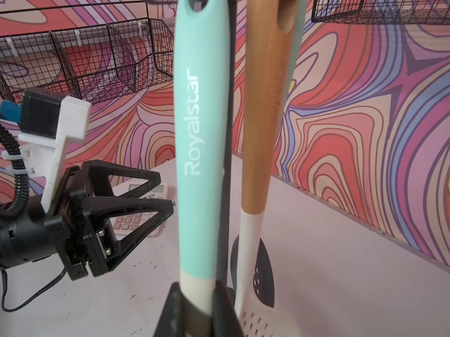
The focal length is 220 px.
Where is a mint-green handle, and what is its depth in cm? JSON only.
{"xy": [202, 28], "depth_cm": 6.0}
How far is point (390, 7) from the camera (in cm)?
37.6
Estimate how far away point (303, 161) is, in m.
0.605
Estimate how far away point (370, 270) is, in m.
0.414
